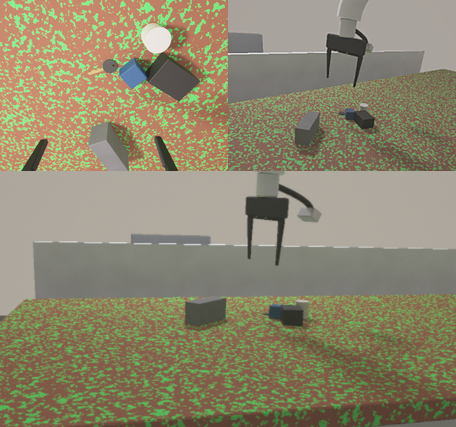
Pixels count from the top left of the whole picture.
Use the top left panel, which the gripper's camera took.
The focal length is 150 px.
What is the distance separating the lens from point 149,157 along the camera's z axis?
1.096ft

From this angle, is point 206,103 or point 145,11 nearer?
point 145,11

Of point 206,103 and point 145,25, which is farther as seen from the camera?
point 206,103

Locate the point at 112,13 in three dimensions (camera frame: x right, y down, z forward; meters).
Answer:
(-0.002, -0.094, 0.194)

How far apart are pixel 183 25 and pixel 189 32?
0.01 meters

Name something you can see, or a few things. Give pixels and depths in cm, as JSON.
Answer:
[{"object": "cylinder", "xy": [155, 38], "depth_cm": 17.1}, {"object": "block", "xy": [132, 73], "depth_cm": 20.5}, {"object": "key", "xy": [105, 67], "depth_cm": 22.9}]

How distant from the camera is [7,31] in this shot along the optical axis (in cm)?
21.0

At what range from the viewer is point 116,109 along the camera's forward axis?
27.2 centimetres

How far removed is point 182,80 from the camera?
20.2 cm

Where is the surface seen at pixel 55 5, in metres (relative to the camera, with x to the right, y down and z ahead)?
(-0.076, -0.103, 0.192)

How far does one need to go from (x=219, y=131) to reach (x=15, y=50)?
0.39 meters

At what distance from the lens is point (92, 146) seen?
255mm

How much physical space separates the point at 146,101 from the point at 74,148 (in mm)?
194

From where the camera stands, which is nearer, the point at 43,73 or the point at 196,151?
the point at 43,73

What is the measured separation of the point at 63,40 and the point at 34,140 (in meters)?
0.23

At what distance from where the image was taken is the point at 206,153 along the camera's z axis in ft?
1.06

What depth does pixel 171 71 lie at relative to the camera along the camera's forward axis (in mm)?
195

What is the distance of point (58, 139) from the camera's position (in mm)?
315
